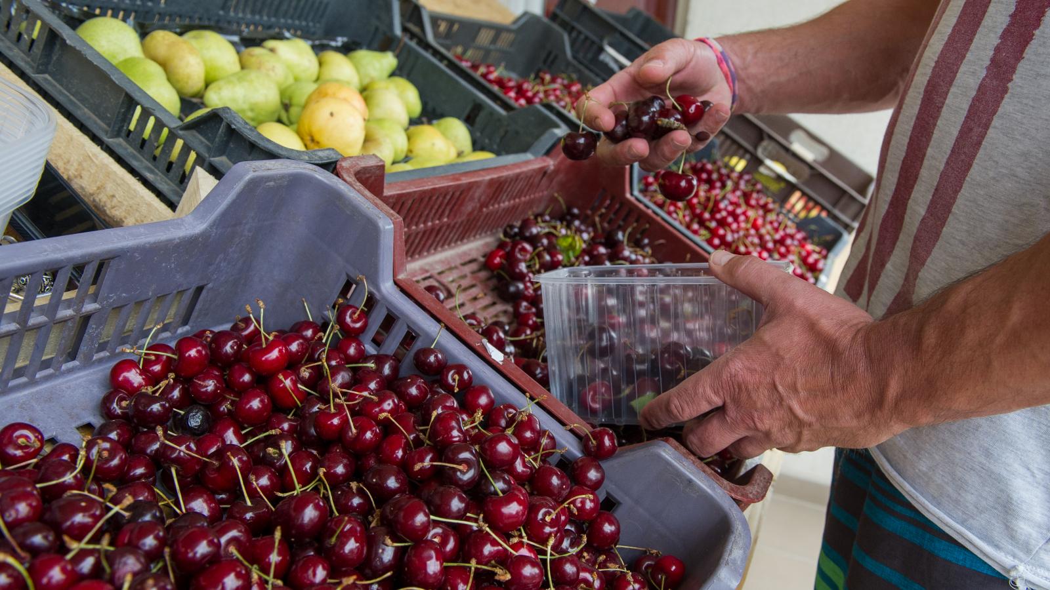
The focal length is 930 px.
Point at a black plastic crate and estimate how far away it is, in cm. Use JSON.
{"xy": [642, 25], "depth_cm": 157.7}
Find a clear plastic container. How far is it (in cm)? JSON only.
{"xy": [636, 332], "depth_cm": 68.0}
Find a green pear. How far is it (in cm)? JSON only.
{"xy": [247, 96], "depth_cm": 86.9}
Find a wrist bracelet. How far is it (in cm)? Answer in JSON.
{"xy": [722, 66], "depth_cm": 79.2}
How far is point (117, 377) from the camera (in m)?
0.58
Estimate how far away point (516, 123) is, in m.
0.99
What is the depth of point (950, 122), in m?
0.60
